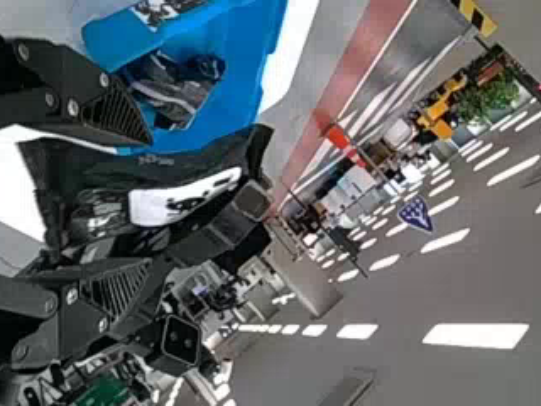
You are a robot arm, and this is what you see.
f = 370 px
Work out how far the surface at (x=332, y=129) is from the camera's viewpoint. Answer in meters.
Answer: 4.939 m
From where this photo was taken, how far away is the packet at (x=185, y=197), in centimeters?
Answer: 21.8 cm
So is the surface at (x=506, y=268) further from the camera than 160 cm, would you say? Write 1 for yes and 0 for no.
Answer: 1
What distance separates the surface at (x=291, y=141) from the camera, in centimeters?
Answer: 438.8 cm
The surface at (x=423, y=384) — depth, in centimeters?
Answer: 326.5 cm
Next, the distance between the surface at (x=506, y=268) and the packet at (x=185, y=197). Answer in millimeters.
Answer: 4530 mm
